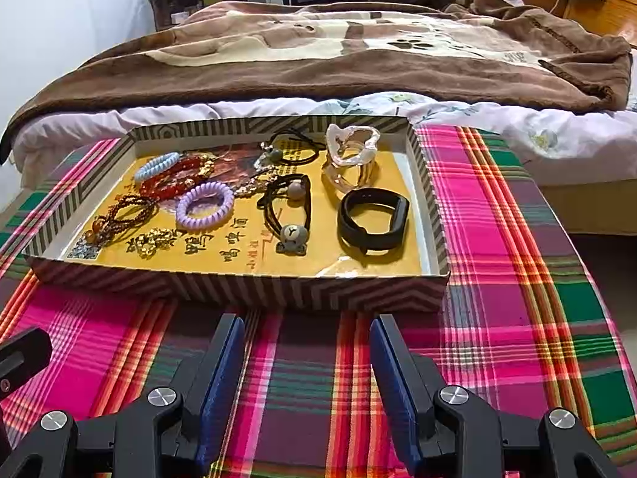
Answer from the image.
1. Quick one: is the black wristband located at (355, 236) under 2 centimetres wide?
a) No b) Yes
a)
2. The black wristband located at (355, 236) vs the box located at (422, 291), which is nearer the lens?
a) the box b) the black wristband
a)
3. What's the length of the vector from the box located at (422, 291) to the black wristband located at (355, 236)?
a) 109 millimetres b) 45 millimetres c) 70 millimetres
c)
